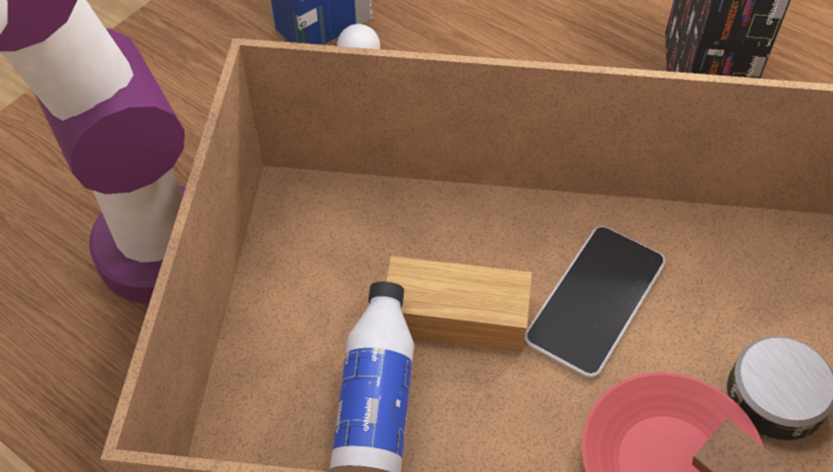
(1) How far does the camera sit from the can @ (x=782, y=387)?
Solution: 832 millimetres.
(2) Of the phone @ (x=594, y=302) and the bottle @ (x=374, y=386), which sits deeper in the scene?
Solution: The phone.
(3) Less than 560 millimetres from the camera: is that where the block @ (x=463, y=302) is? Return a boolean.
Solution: False
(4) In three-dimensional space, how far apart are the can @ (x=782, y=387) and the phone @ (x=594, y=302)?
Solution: 176 millimetres.
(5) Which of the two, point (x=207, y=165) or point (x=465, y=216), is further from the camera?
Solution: Point (x=465, y=216).
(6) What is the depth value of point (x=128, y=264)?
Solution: 911 millimetres.
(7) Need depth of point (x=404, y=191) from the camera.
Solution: 1000 millimetres.
